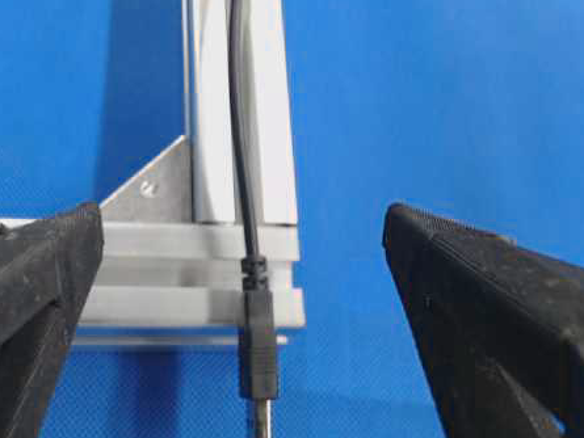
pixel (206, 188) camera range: 9.8 inches
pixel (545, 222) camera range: 12.1 inches
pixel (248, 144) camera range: 10.3 inches
